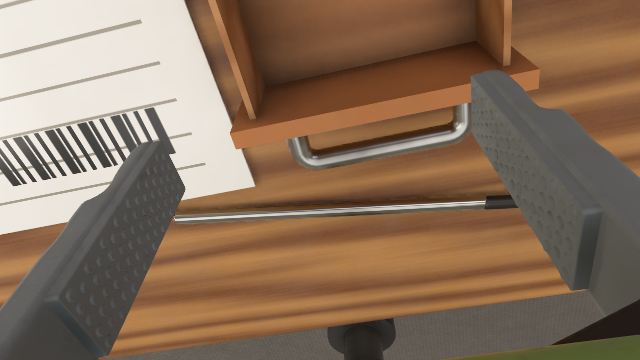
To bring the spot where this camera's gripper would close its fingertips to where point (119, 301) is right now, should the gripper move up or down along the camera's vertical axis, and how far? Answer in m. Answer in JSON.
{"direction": "down", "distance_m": 0.046}

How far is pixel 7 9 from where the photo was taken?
298 mm

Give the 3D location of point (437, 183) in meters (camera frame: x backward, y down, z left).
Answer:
(-0.387, 0.003, -0.108)

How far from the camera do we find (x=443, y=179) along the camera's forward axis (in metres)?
0.385

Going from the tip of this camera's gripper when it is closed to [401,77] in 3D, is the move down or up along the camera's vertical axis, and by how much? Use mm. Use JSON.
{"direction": "up", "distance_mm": 52}

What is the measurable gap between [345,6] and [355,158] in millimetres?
103

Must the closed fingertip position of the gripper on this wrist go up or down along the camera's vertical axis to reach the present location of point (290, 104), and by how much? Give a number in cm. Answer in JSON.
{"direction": "up", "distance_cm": 3.5}

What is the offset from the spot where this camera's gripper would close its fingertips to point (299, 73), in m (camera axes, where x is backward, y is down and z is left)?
(-0.162, -0.063, 0.014)

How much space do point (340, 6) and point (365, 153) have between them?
101 mm

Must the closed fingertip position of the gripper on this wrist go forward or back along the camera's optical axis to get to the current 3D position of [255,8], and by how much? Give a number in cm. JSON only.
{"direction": "forward", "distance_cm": 13.7}

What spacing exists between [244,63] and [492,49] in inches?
6.15

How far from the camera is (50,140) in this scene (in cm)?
35.8

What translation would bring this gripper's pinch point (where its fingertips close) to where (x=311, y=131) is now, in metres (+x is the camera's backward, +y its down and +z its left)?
(-0.116, -0.015, 0.004)

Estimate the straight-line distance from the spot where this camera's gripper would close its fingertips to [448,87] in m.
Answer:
0.132

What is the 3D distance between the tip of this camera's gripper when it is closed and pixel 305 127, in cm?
11.6

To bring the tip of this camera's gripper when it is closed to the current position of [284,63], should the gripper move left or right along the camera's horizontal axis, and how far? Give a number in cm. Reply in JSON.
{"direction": "left", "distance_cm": 2.4}

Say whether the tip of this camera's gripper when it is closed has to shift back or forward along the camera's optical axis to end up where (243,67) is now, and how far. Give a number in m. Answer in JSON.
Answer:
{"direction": "forward", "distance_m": 0.117}

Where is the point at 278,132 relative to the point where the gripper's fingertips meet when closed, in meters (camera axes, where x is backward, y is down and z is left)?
(-0.116, -0.015, 0.024)

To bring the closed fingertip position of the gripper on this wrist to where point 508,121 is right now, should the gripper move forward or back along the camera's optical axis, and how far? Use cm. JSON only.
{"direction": "back", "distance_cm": 4.0}

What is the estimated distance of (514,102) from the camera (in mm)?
112
